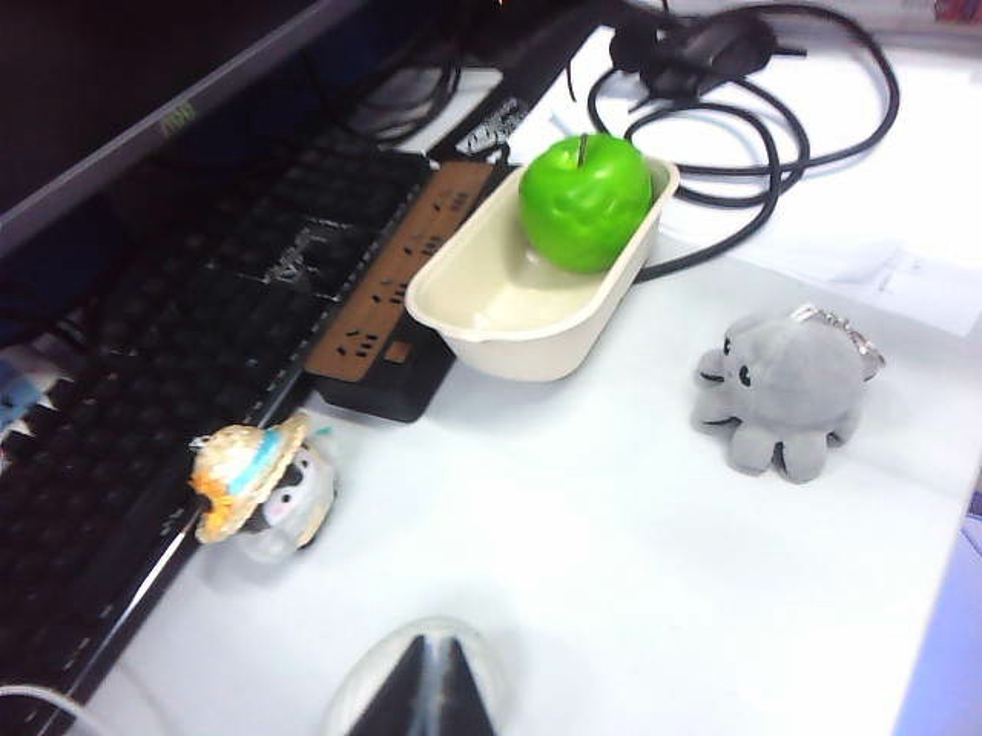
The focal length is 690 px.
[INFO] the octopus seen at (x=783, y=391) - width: 7.3 centimeters.
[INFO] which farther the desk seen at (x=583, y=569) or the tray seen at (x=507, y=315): The tray.
